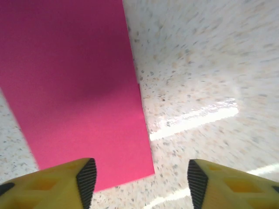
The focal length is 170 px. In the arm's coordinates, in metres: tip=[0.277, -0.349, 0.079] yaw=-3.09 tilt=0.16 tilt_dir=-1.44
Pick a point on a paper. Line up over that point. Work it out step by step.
Paper: pixel (74, 87)
Spot straight below the gripper: (143, 119)
Error right in the picture: about -0.061 m
Error up in the picture: about 0.030 m
Picture right, in the arm's axes = (cos(yaw), sin(yaw)) = (cos(-3.09), sin(-3.09)) = (-0.999, -0.052)
Picture up, in the arm's axes = (-sin(yaw), cos(yaw)) = (0.052, -0.999)
Move = error right * picture right + error up * picture up = -0.061 * (-0.999, -0.052) + 0.030 * (0.052, -0.999) = (0.062, -0.027) m
Target = tip + move = (0.277, -0.349) + (0.062, -0.027) = (0.339, -0.376) m
Length of the move = sqrt(0.062^2 + (-0.027)^2) = 0.068 m
Lined up before the move (within 0.02 m)? 0.068 >= 0.02, so no
